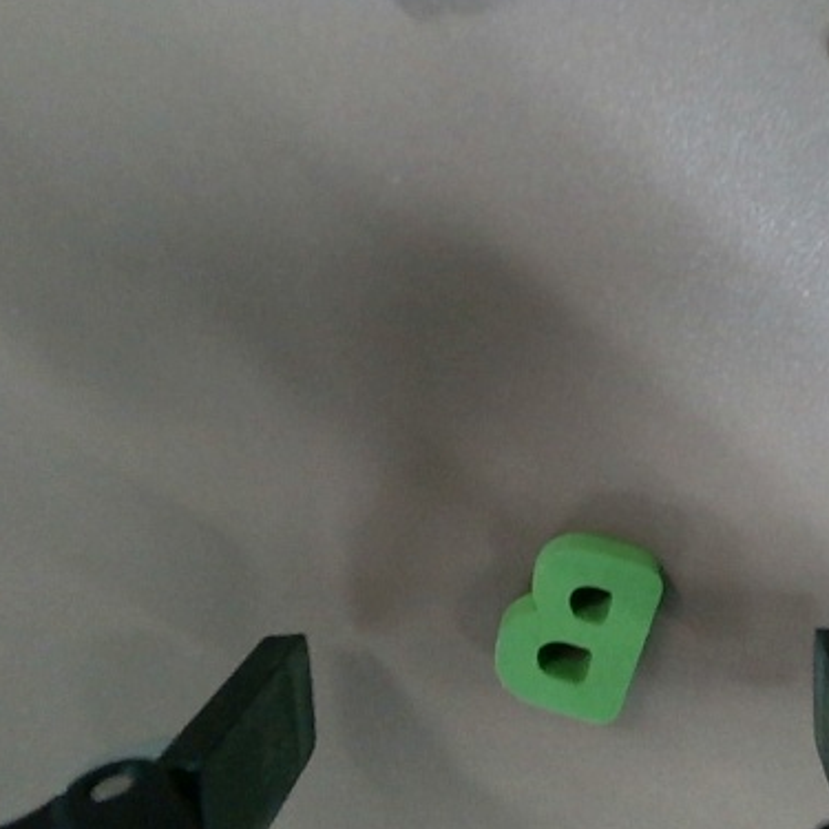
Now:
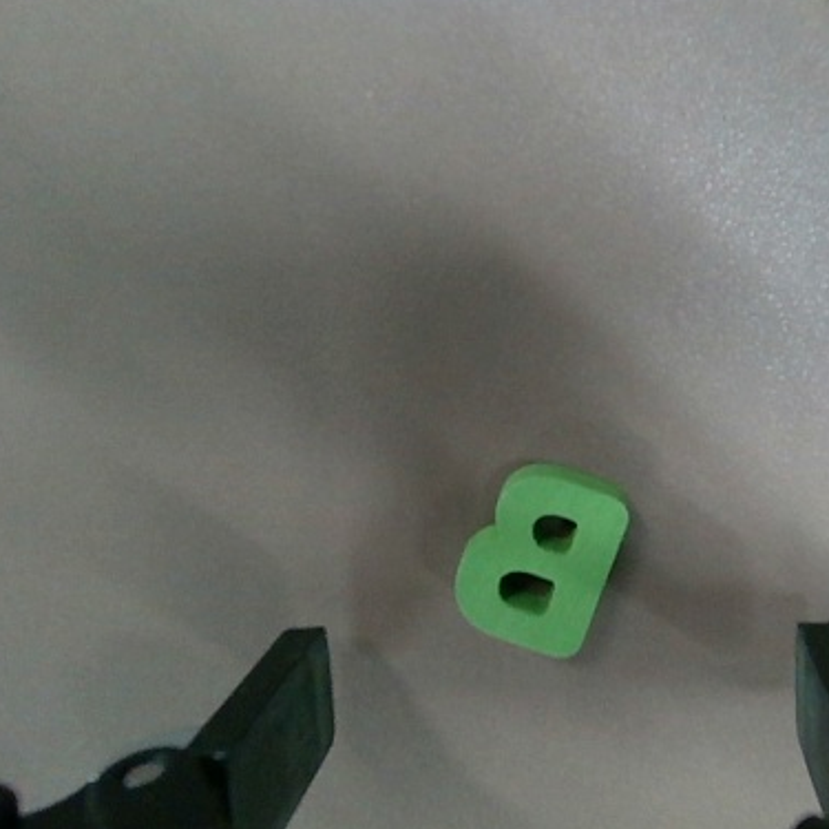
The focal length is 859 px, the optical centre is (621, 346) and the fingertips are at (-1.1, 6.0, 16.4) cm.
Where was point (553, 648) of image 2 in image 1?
[593, 715]
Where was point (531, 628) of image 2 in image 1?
[570, 697]
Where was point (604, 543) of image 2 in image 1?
[639, 612]
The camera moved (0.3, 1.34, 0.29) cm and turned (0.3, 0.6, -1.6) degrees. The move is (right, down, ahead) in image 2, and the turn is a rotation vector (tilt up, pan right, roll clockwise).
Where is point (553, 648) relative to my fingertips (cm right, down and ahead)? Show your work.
In image 1: (593, 715)
Lens distortion: small
Corrected for the turn = (593, 715) rotated by (-0.3, -0.6, 1.6) degrees = (574, 719)
Parallax in y = 719 - 648 = 71 px
Pixels from centre = 719 - 346 = 373 px
Depth = (focal length * move down - pixels from centre * move ahead) / parallax = (859 * 1.34 - 373 * 0.29) / 71 = (1151.06 - 108.17) / 71 = 1042.89 / 71 = 14.7 cm
Right of the camera = (x - centre x) * depth / focal length = (553 - 621) * 14.7 / 859 = -1.2 cm
Down from the camera = (y - centre y) * depth / focal length = (648 - 346) * 14.7 / 859 = 5.2 cm
From the fingertips = (right, down, depth) - fingertips = (-1.2, 5.2, 14.7) - (-1.1, 6.0, 16.4) = (-0.1, -0.8, -1.7) cm
Between the fingers? yes
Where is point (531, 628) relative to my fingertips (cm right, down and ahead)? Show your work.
In image 1: (570, 697)
Lens distortion: small
Corrected for the turn = (570, 697) rotated by (-0.3, -0.6, 1.6) degrees = (551, 701)
Parallax in y = 701 - 628 = 73 px
Pixels from centre = 701 - 346 = 355 px
Depth = (focal length * move down - pixels from centre * move ahead) / parallax = (859 * 1.34 - 355 * 0.29) / 73 = (1151.06 - 102.95) / 73 = 1048.11 / 73 = 14.4 cm
Right of the camera = (x - centre x) * depth / focal length = (531 - 621) * 14.4 / 859 = -1.5 cm
Down from the camera = (y - centre y) * depth / focal length = (628 - 346) * 14.4 / 859 = 4.7 cm
From the fingertips = (right, down, depth) - fingertips = (-1.5, 4.7, 14.4) - (-1.1, 6.0, 16.4) = (-0.4, -1.3, -2.0) cm
Between the fingers? maybe
